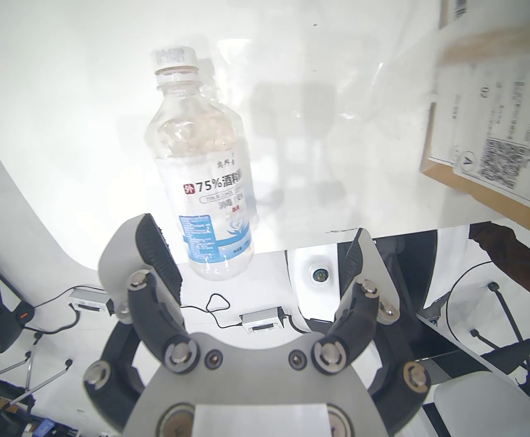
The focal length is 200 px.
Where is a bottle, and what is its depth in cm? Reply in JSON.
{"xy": [190, 137], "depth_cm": 12.8}
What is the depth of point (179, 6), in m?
0.132
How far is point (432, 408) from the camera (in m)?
0.338
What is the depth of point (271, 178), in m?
0.200
